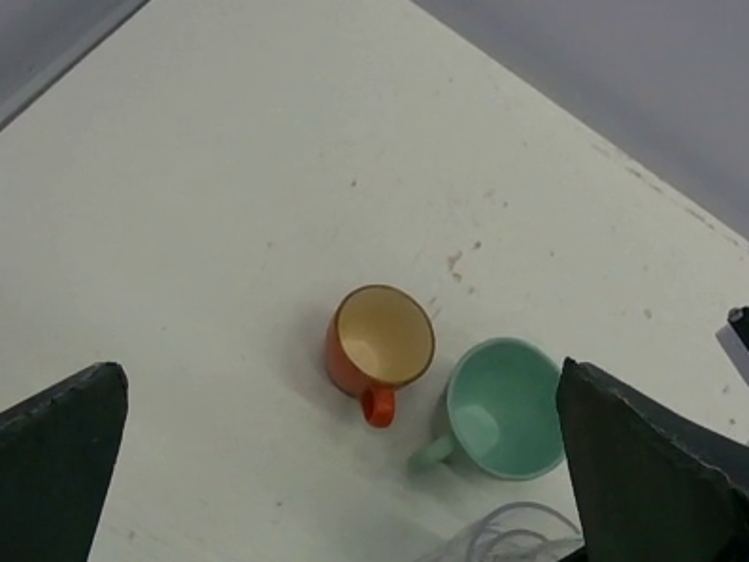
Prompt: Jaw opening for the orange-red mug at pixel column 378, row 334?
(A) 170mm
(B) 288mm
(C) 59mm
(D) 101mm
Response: (C)

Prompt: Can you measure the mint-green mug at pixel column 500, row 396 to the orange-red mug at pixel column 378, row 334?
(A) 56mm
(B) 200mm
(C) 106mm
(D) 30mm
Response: (C)

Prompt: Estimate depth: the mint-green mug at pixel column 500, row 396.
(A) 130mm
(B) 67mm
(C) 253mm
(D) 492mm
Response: (D)

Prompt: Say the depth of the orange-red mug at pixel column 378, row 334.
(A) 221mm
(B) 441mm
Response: (B)

